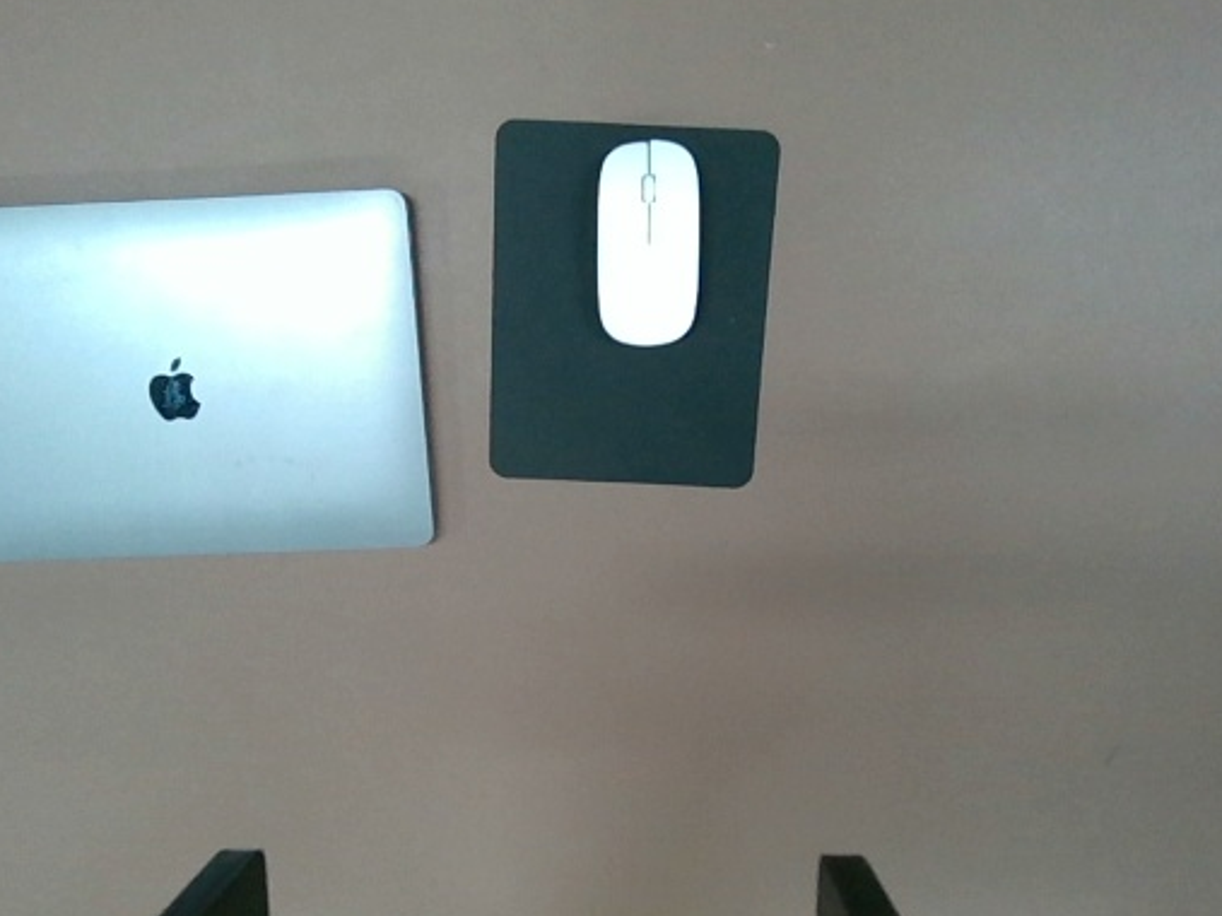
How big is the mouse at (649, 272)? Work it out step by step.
True size ≈ 11.3 cm
Edges: (649, 141), (649, 345)
Apparent size = 345 - 141 = 204 px
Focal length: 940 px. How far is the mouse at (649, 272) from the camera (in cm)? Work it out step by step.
Distance from the camera = focal length * true size / apparent size = 940 * 11.3 / 204 = 52.1 cm
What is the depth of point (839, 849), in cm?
65.7
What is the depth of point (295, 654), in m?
0.619
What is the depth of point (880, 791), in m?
0.645
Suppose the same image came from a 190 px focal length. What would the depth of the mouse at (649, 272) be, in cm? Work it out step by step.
Distance from the camera = focal length * true size / apparent size = 190 * 11.3 / 204 = 10.5 cm
